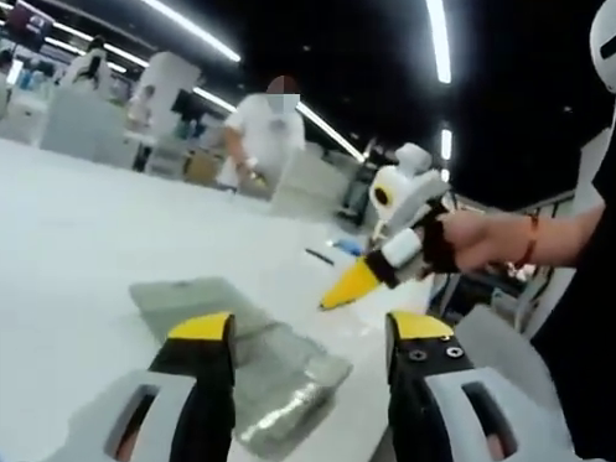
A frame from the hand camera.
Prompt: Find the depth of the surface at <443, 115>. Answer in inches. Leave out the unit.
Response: 133.3

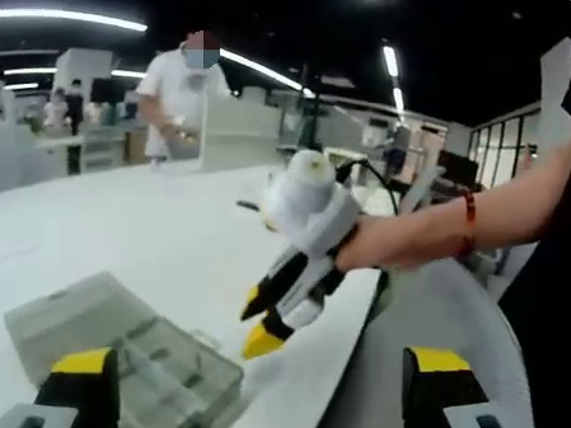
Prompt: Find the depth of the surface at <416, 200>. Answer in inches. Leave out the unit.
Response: 43.0

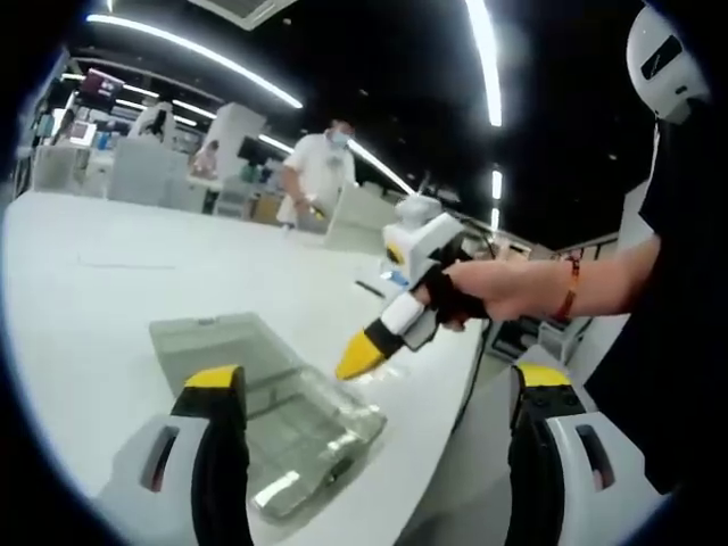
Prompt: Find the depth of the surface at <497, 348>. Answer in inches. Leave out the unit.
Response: 100.6

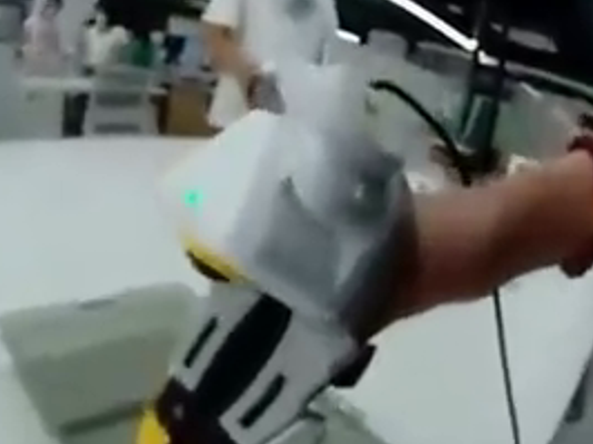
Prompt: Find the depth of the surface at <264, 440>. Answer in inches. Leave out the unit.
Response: 6.6

